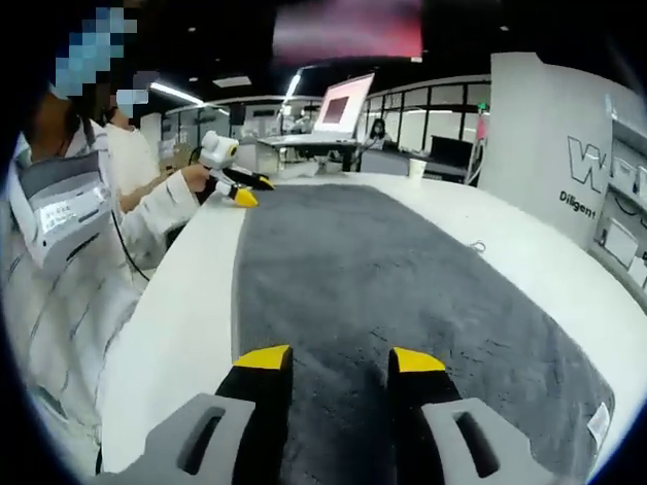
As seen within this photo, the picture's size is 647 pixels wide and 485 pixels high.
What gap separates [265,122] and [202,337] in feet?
22.862

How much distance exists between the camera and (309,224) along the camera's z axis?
1.117ft

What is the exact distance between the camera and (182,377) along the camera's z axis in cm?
11.1

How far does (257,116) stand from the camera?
5.663m

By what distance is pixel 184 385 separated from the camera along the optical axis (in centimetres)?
10.5

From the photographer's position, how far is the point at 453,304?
0.187 m

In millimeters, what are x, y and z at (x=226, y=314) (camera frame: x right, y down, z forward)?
(-87, 63, 173)

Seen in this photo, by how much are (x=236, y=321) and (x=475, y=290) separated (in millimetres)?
252

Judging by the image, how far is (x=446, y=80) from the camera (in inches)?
111.41

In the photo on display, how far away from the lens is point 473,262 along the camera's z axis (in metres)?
0.261

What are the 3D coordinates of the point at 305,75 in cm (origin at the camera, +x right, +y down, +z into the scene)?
(-51.5, -431.1, 442.4)

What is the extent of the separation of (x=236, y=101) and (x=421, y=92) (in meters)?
4.983

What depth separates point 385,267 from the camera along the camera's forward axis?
244 mm

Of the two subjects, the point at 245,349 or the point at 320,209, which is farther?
the point at 320,209

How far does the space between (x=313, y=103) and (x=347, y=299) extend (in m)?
6.916

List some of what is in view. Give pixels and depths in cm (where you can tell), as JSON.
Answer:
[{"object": "white coat", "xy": [56, 313]}, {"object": "laptop", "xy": [343, 101], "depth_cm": 67.1}, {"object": "towel", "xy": [383, 271], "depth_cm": 23.6}]

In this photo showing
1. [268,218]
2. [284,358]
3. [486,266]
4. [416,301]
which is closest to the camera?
[284,358]

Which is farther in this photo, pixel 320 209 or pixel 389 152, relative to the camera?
pixel 389 152
